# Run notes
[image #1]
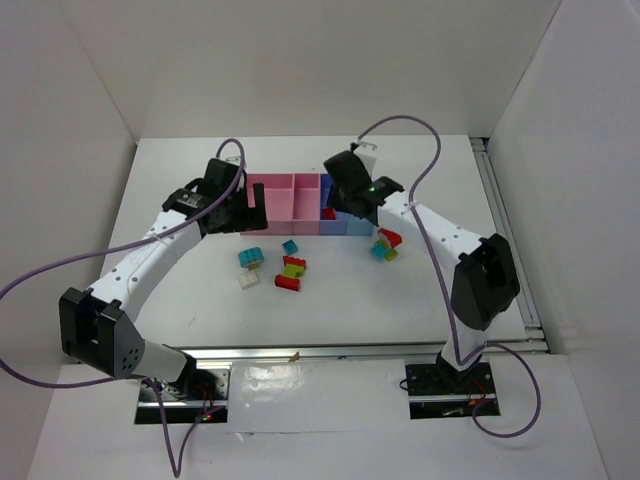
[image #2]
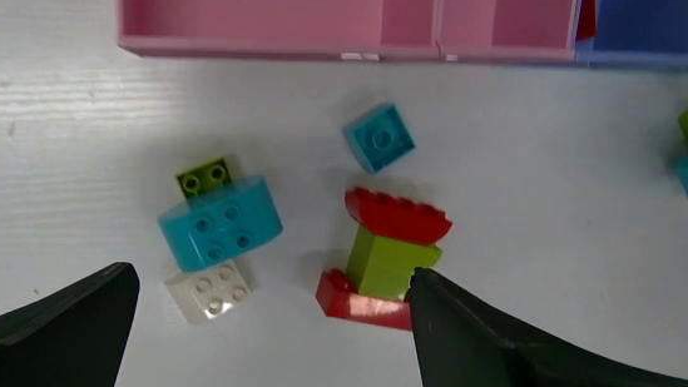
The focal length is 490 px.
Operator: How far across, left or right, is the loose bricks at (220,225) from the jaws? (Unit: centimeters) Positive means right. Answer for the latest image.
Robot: -2.9
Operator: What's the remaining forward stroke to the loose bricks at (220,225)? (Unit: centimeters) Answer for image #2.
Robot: 7.8
